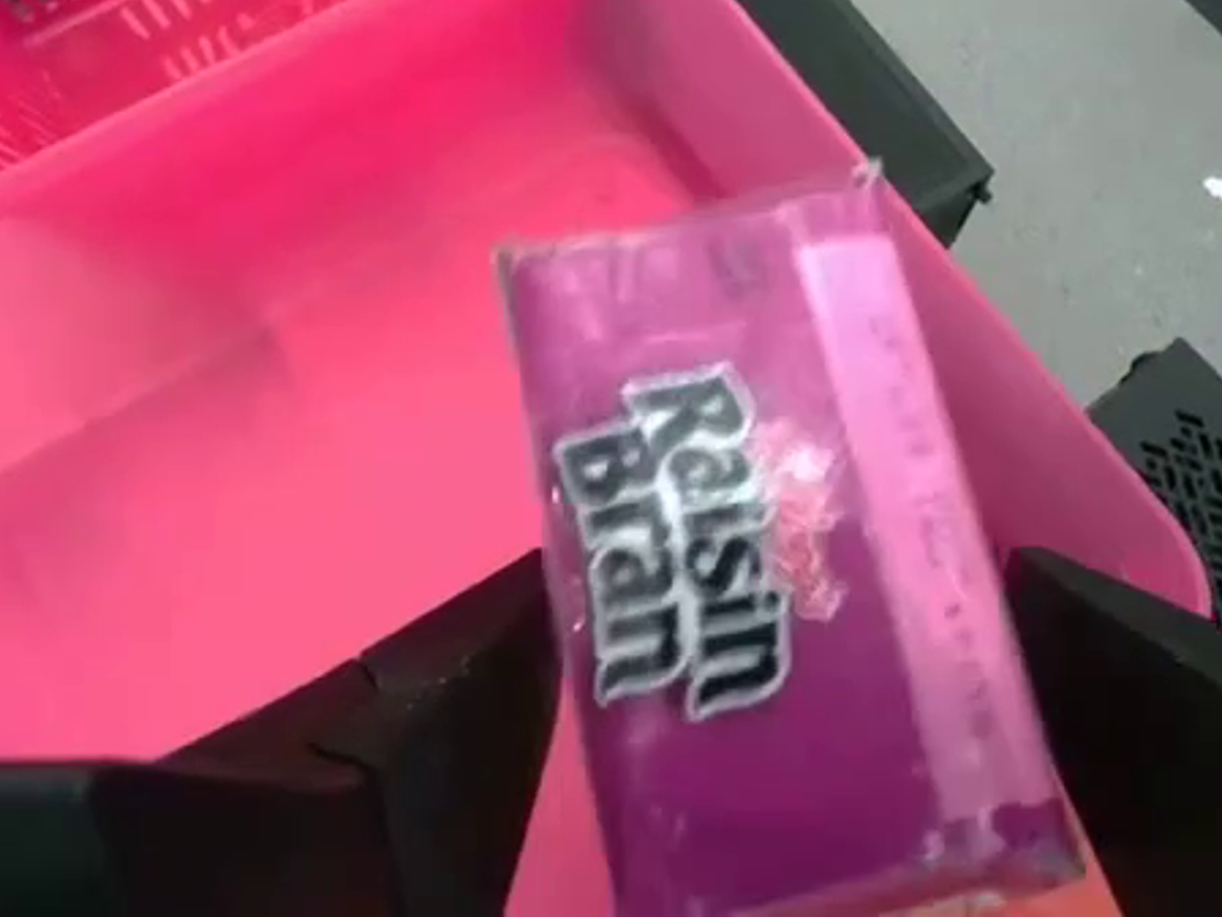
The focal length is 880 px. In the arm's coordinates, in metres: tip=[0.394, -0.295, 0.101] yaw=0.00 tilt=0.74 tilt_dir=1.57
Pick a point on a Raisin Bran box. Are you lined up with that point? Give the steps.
Raisin Bran box: pixel (760, 578)
Spot straight below the gripper: (784, 584)
Offset right in the image ≈ -0.005 m
Offset up in the image ≈ -0.006 m
Image right, in the arm's axes = (cos(yaw), sin(yaw)) = (cos(0.00), sin(0.00)) = (1.000, 0.000)
Image up, in the arm's axes = (-sin(yaw), cos(yaw)) = (0.000, 1.000)
Move = offset right * image right + offset up * image up = -0.005 * (1.000, 0.000) + (-0.006) * (0.000, 1.000) = (-0.005, -0.006) m
Goal = tip + move = (0.394, -0.295) + (-0.005, -0.006) = (0.389, -0.301) m
Distance to move = sqrt((-0.005)^2 + (-0.006)^2) = 0.008 m
Lined up (within 0.02 m)? 0.008 < 0.02, so yes
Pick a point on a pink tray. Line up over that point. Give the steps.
Pink tray: pixel (232, 404)
Spot straight below the gripper: (784, 584)
Offset right in the image ≈ -0.125 m
Offset up in the image ≈ 0.063 m
Image right, in the arm's axes = (cos(yaw), sin(yaw)) = (cos(0.00), sin(0.00)) = (1.000, 0.000)
Image up, in the arm's axes = (-sin(yaw), cos(yaw)) = (0.000, 1.000)
Move = offset right * image right + offset up * image up = -0.125 * (1.000, 0.000) + 0.063 * (0.000, 1.000) = (-0.125, 0.063) m
Goal = tip + move = (0.394, -0.295) + (-0.125, 0.063) = (0.269, -0.232) m
Distance to move = sqrt((-0.125)^2 + 0.063^2) = 0.140 m
Lined up before moving (within 0.02 m)? 0.140 >= 0.02, so no
